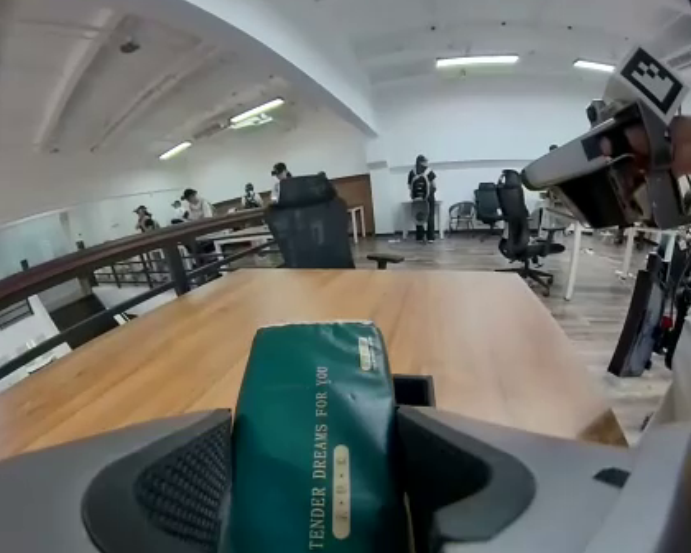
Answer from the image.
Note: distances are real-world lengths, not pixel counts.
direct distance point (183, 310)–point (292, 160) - 5421 mm
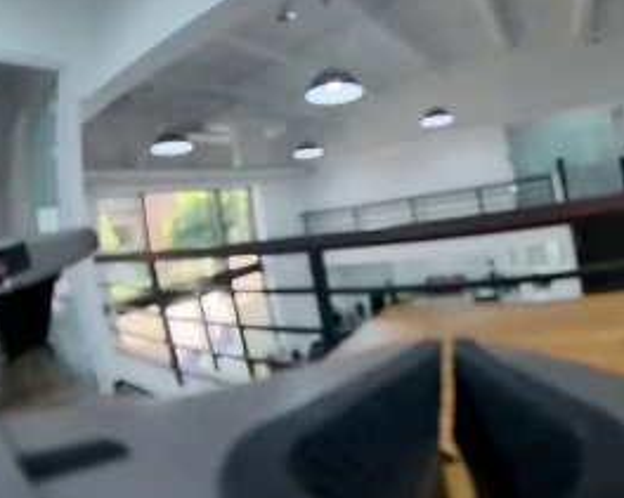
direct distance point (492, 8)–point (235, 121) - 4473 mm
